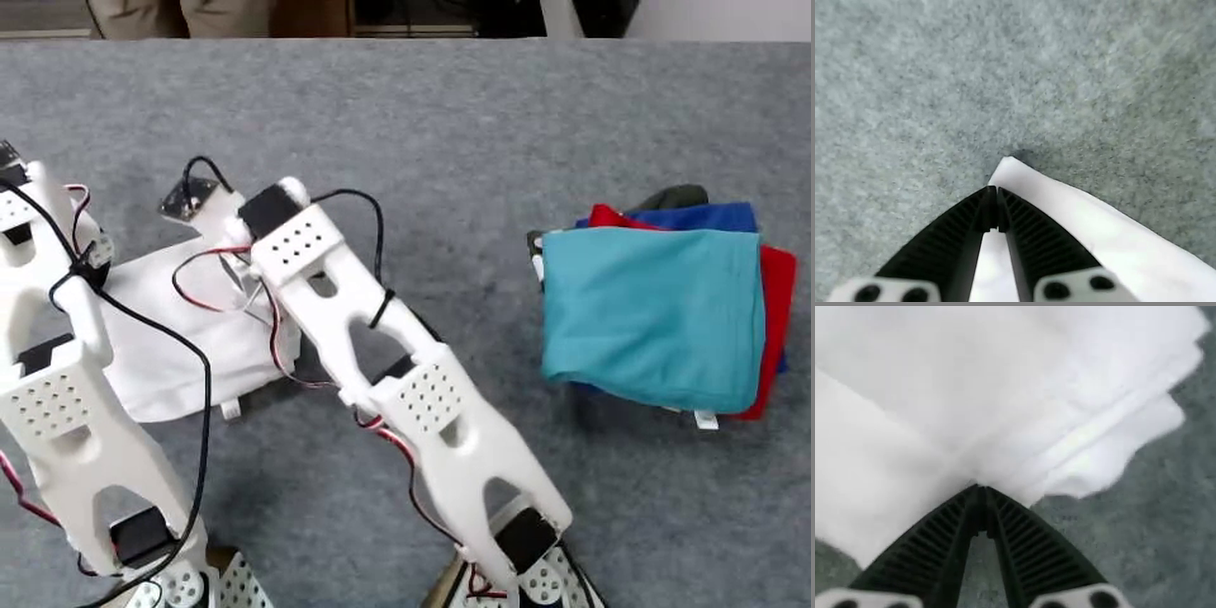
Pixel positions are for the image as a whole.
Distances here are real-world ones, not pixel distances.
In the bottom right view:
How far would I have to move to get from the spot at (1196, 492) to the spot at (982, 414) in a straight line? Reply in plain English. -> Roughly 10 centimeters in a straight line.
How far would I have to move to get from the white shirt at (961, 379) to the spot at (1199, 340) in a straight line? Reply in plain English. -> Roughly 9 centimeters in a straight line.
How far would I have to move to get from the spot at (897, 365) to the spot at (1045, 329) in a straight line? Reply in plain English. -> Roughly 6 centimeters in a straight line.
How far would I have to move to get from the spot at (948, 318) to the spot at (907, 404) in a straight line? Reply in plain English. -> Roughly 4 centimeters in a straight line.
Distance from camera to the spot at (897, 365): does it exceed 20 centimeters? -> No.
From where this photo was taken, how far away is the white shirt at (961, 379)? Reply in plain English. -> About 12 centimeters.
Estimate the camera's range to the spot at (1196, 492). Reply in plain English. -> Maybe 14 centimeters.
Range to the spot at (1045, 329)? Reply in plain English. -> 12 centimeters, roughly.
